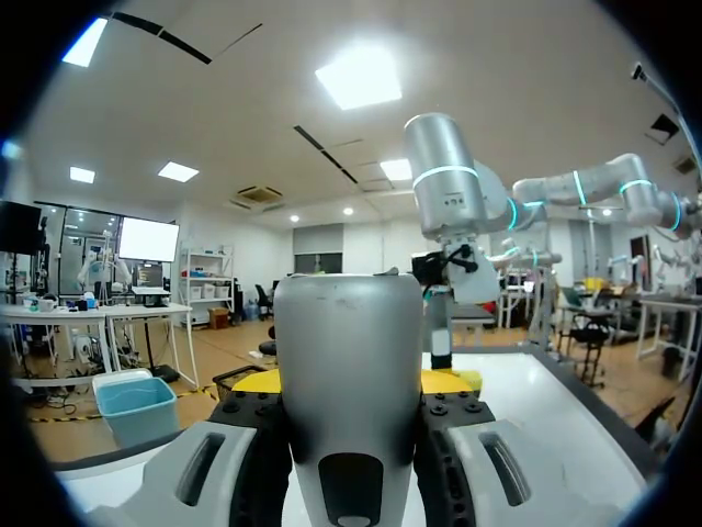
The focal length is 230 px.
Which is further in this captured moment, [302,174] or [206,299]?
[206,299]

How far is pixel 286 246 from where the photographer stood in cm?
612.5

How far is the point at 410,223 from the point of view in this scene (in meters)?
5.206

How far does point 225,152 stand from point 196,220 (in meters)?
2.278

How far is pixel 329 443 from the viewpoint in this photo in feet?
0.209

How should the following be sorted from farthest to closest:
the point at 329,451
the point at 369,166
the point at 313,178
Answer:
the point at 313,178, the point at 369,166, the point at 329,451

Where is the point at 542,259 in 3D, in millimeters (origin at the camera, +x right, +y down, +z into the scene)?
(1549, -101, 1478)

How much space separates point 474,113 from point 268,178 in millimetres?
3069

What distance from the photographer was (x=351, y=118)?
2013mm

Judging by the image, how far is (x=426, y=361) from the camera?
590 millimetres

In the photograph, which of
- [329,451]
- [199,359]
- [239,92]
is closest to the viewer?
[329,451]

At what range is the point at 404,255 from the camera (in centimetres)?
524.3

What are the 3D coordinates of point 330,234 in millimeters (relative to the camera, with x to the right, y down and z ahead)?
(-638, -928, 5710)

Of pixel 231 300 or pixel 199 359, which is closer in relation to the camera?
pixel 199 359

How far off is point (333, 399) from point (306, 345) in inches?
0.76

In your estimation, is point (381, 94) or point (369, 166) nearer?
point (381, 94)

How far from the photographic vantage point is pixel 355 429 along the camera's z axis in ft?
0.208

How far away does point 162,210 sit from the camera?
3858 mm

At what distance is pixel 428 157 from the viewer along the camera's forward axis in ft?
0.895

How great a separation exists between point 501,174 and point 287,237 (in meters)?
5.317

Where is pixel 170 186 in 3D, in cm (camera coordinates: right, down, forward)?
(-334.2, -154.1, 296.8)

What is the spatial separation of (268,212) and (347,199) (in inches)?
73.38

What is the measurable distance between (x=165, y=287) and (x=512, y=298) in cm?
717.5
